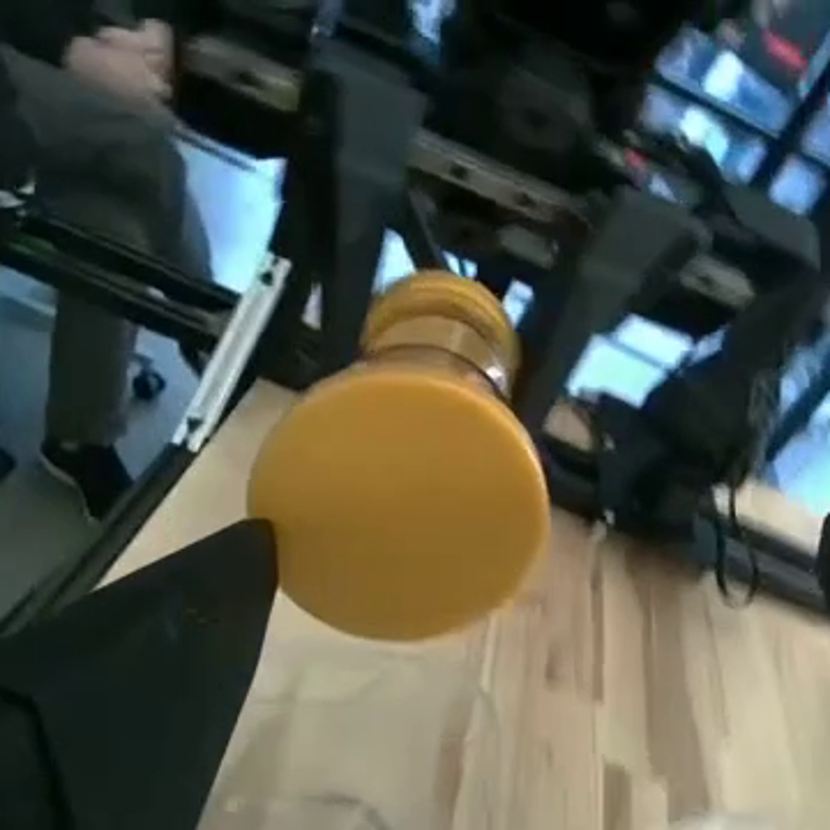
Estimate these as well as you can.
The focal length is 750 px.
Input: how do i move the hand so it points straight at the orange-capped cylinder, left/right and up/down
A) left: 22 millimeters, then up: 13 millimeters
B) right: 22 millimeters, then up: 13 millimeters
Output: A)
